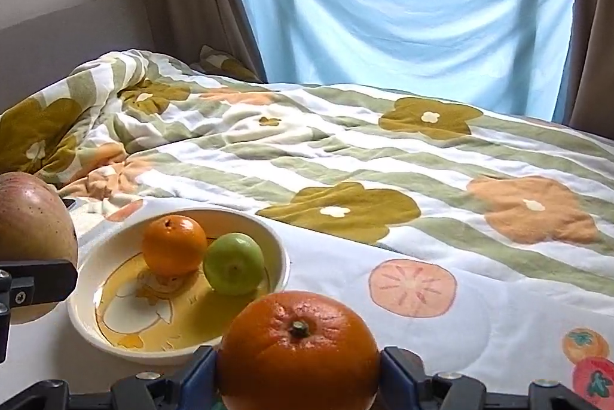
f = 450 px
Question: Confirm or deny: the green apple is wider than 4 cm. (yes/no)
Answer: yes

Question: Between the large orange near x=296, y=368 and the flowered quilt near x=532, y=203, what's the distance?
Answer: 86.2 cm

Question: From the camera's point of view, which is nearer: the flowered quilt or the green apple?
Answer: the green apple

